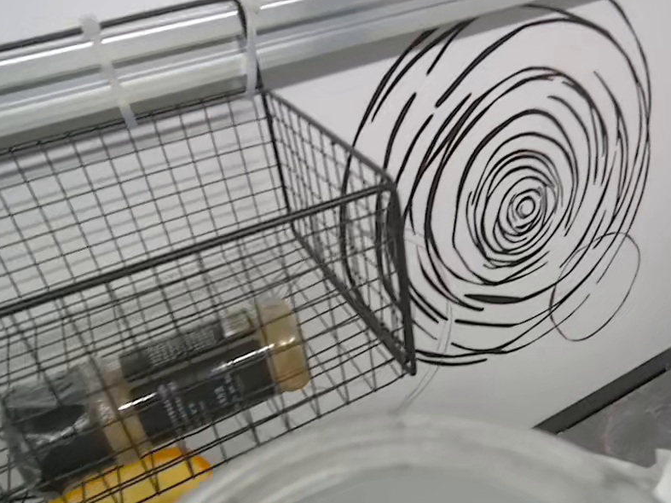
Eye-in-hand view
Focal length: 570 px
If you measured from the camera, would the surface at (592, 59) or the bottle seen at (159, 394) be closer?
The bottle seen at (159, 394).

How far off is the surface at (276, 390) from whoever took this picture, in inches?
Around 9.4 inches.

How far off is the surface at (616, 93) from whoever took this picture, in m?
Around 0.481 meters.

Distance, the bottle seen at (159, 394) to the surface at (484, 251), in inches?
Around 13.3 inches.

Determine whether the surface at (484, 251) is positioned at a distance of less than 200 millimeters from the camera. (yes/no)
No.

